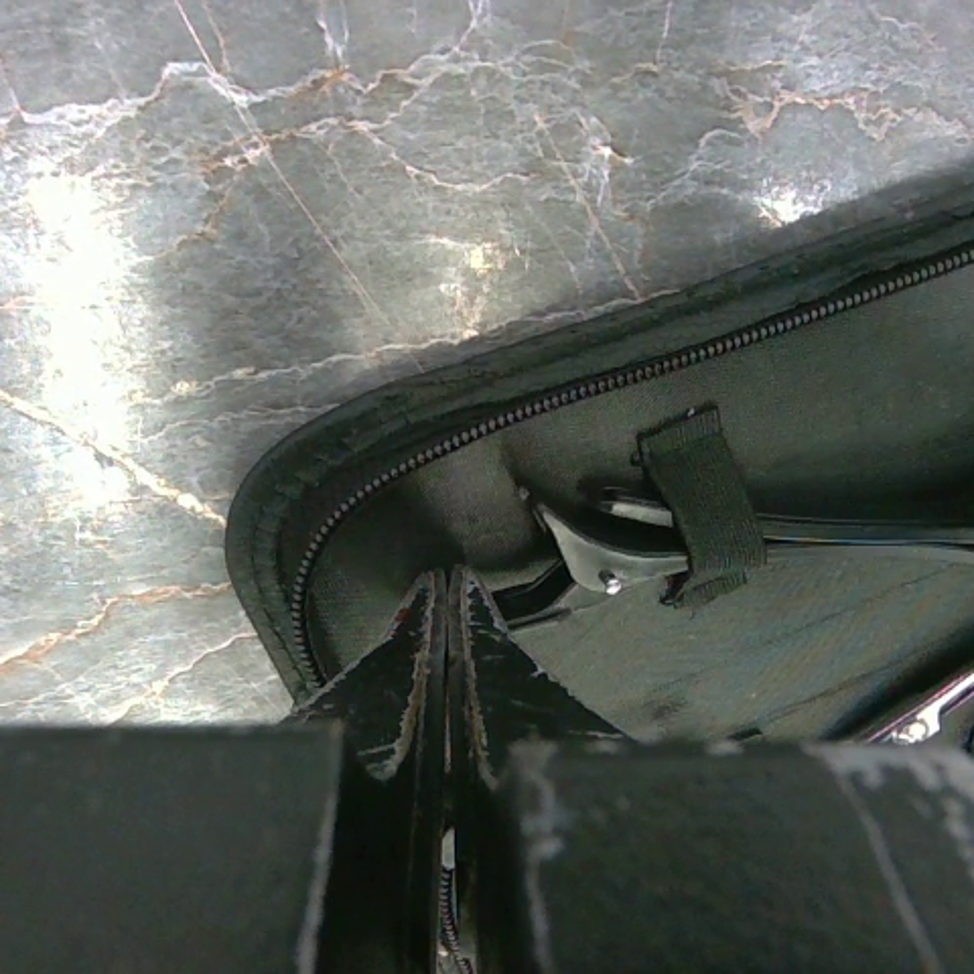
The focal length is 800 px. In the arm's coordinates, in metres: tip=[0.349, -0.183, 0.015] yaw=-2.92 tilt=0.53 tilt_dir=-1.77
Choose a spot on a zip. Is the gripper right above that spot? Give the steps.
Zip: at (930, 268)
Where the gripper would land: (441, 572)
Error right in the image ≈ 0.082 m
Error up in the image ≈ 0.057 m
Image right, in the arm's axes = (cos(yaw), sin(yaw)) = (cos(-2.92), sin(-2.92)) = (-0.976, -0.220)
Image up, in the arm's axes = (-sin(yaw), cos(yaw)) = (0.220, -0.976)
Move = error right × image right + error up × image up = 0.082 × (-0.976, -0.220) + 0.057 × (0.220, -0.976) = (-0.067, -0.074) m
New position = tip + move = (0.349, -0.183) + (-0.067, -0.074) = (0.282, -0.257) m
Length of the move = √((-0.067)² + (-0.074)²) = 0.100 m
Lined up (within 0.02 m)? 0.100 ≥ 0.02, so no
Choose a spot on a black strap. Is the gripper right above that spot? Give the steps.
Black strap: at (686, 457)
Where the gripper would land: (441, 572)
Error right in the image ≈ 0.043 m
Error up in the image ≈ 0.024 m
Image right, in the arm's axes = (cos(yaw), sin(yaw)) = (cos(-2.92), sin(-2.92)) = (-0.976, -0.220)
Image up, in the arm's axes = (-sin(yaw), cos(yaw)) = (0.220, -0.976)
Move = error right × image right + error up × image up = 0.043 × (-0.976, -0.220) + 0.024 × (0.220, -0.976) = (-0.037, -0.033) m
New position = tip + move = (0.349, -0.183) + (-0.037, -0.033) = (0.312, -0.216) m
Length of the move = √((-0.037)² + (-0.033)²) = 0.050 m
Lined up (within 0.02 m)? 0.050 ≥ 0.02, so no
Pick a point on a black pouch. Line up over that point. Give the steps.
Black pouch: at (818, 386)
Where the gripper would land: (441, 572)
Error right in the image ≈ 0.071 m
Error up in the image ≈ 0.034 m
Image right, in the arm's axes = (cos(yaw), sin(yaw)) = (cos(-2.92), sin(-2.92)) = (-0.976, -0.220)
Image up, in the arm's axes = (-sin(yaw), cos(yaw)) = (0.220, -0.976)
Move = error right × image right + error up × image up = 0.071 × (-0.976, -0.220) + 0.034 × (0.220, -0.976) = (-0.062, -0.049) m
New position = tip + move = (0.349, -0.183) + (-0.062, -0.049) = (0.287, -0.232) m
Length of the move = √((-0.062)² + (-0.049)²) = 0.079 m
Lined up before moving (within 0.02 m)? 0.079 ≥ 0.02, so no
